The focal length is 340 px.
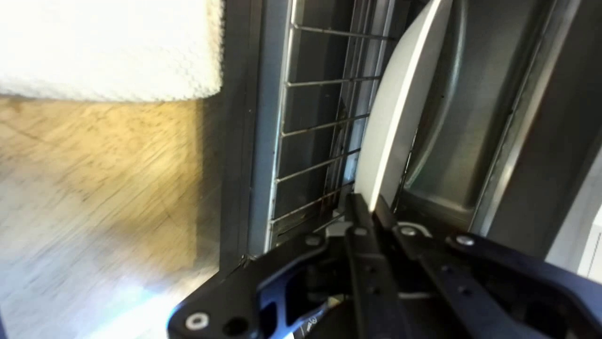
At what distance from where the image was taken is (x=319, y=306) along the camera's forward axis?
123 mm

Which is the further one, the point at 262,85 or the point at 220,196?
the point at 220,196

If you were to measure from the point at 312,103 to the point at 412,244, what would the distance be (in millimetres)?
183

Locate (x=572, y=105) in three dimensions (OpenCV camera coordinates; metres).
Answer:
(0.114, -0.028, 0.146)

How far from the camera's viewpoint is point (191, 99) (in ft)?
0.649

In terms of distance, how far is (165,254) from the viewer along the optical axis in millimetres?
245

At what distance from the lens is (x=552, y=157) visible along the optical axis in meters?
0.155

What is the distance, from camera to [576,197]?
0.152 metres

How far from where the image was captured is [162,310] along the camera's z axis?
10.30 inches

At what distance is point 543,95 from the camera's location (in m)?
0.153

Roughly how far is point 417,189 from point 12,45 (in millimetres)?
375

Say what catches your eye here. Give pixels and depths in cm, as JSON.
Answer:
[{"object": "plate", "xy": [395, 112], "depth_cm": 15.0}]

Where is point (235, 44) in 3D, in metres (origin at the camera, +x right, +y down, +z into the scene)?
(-0.039, -0.074, 0.200)

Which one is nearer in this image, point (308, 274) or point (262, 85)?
point (308, 274)

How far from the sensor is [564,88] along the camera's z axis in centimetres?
14.7

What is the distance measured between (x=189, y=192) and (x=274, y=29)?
123 mm

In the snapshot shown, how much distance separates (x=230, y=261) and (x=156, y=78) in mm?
152

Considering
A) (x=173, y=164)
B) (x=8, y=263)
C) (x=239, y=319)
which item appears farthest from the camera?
(x=173, y=164)
